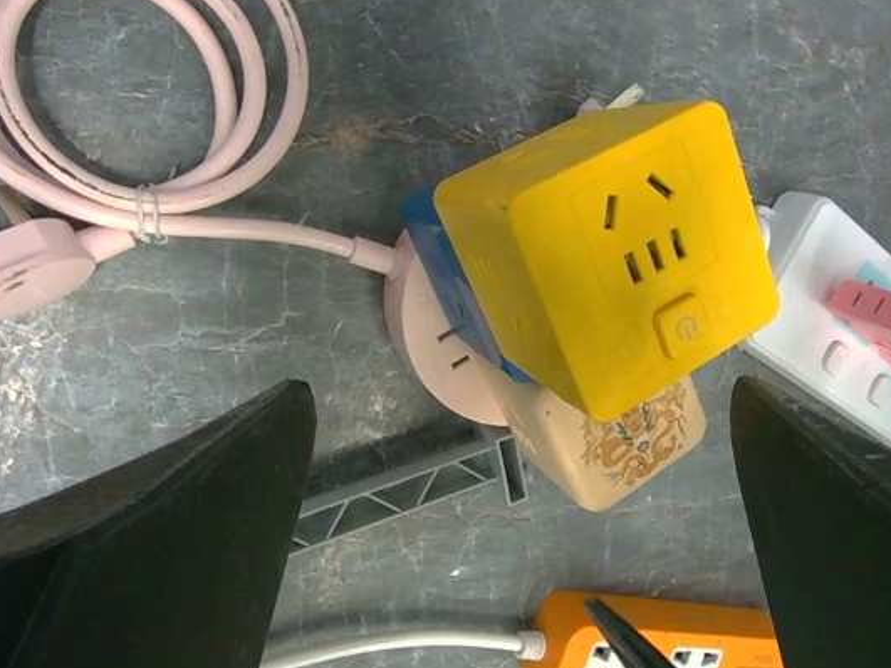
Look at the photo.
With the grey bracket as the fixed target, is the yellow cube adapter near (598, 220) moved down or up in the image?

Down

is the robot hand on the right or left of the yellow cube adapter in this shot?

Left

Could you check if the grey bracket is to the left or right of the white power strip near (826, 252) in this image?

Left

